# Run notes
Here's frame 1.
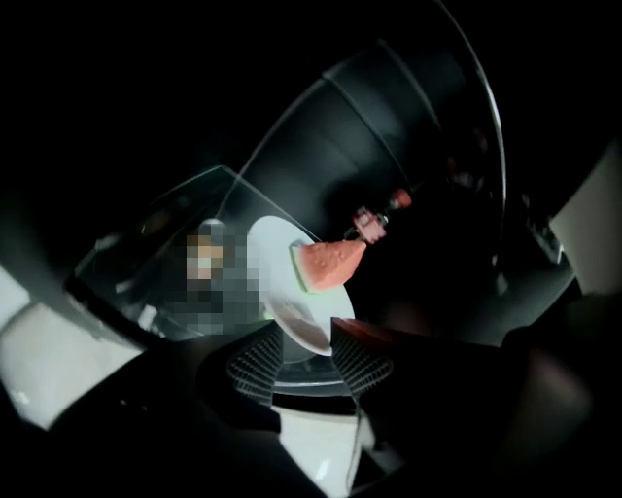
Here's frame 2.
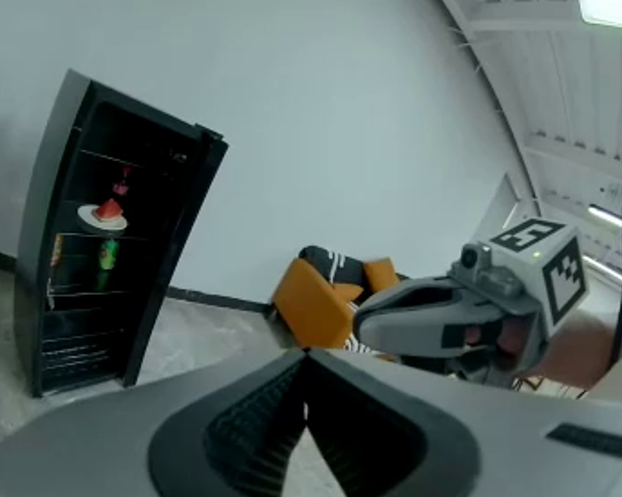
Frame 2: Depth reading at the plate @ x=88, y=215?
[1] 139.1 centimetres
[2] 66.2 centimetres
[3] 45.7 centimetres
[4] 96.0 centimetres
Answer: [2] 66.2 centimetres
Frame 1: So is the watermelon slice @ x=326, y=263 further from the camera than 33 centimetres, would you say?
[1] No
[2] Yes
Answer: [1] No
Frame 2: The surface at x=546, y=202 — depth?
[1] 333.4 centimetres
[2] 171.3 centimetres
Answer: [1] 333.4 centimetres
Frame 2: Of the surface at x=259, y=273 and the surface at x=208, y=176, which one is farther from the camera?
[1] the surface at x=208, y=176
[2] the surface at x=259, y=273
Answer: [2] the surface at x=259, y=273
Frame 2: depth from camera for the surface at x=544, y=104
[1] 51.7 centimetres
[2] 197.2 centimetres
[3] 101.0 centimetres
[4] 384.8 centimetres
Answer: [2] 197.2 centimetres
